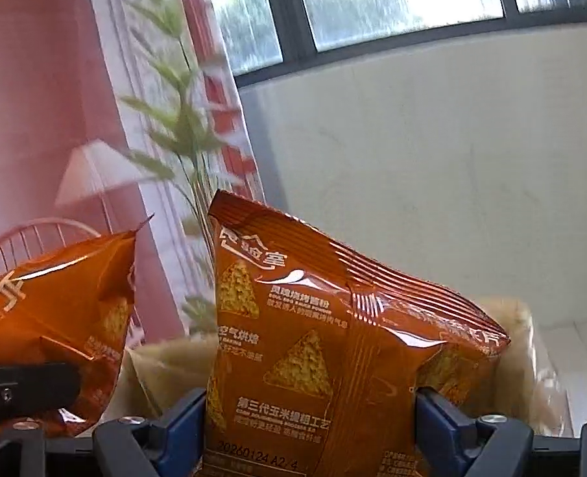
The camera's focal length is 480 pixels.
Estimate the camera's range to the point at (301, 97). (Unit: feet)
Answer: 4.9
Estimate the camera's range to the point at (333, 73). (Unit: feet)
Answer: 4.8
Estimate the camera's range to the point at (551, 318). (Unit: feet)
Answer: 4.8
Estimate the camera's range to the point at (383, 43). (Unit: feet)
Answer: 4.8
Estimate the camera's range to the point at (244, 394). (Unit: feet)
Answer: 0.4
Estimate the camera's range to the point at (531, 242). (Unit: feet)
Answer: 4.6
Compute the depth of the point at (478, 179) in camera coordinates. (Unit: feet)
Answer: 4.6
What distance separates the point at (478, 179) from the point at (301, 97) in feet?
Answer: 2.0
